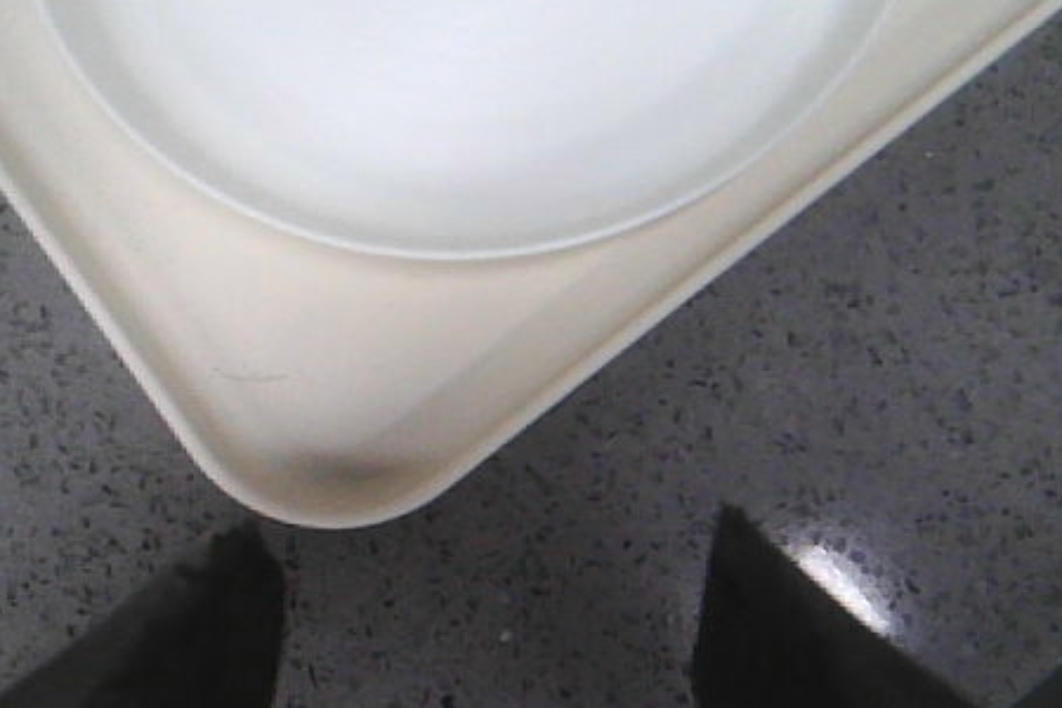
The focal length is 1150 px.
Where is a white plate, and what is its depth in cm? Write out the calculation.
Location: (402, 46)
Edges: (67, 48), (862, 48)
Size in pixels = 862 - 67 = 795 px
Actual size ≈ 15.9 cm
Distance from the camera = focal length * actual size / size in pixels = 1150 * 15.9 / 795 = 23.0 cm
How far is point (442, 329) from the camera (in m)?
0.231
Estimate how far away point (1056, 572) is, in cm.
21.2
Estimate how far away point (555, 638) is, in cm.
21.8
